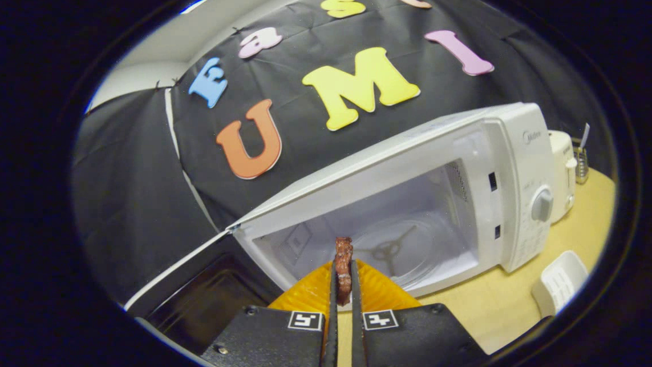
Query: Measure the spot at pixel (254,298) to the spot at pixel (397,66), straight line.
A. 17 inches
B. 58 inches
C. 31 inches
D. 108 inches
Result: C
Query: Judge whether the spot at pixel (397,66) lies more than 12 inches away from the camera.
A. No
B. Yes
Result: B
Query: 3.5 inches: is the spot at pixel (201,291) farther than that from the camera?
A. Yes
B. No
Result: A
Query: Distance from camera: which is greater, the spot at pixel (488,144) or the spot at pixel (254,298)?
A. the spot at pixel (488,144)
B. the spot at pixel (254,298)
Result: B
